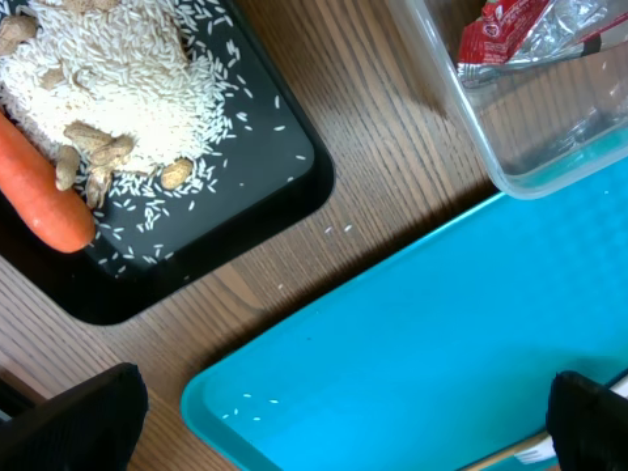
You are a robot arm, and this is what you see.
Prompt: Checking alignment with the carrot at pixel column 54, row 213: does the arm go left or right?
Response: left

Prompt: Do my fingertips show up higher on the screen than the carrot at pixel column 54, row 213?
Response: no

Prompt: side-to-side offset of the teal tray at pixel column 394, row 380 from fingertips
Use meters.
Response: right 0.040 meters

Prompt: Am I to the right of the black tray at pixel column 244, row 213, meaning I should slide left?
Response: yes

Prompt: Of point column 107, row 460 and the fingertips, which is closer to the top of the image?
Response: the fingertips

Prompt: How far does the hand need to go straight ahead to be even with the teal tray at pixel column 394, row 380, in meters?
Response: roughly 0.202 meters

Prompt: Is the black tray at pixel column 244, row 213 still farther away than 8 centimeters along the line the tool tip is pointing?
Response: yes

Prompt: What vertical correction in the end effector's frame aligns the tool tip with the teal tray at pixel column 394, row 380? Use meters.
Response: down 0.199 meters

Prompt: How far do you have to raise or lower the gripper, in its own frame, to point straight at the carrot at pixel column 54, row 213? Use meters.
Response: down 0.022 meters

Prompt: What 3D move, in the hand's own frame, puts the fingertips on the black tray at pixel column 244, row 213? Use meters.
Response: left 0.069 meters, down 0.038 meters, forward 0.189 meters

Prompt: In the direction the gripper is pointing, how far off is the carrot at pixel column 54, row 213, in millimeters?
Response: roughly 150 millimeters

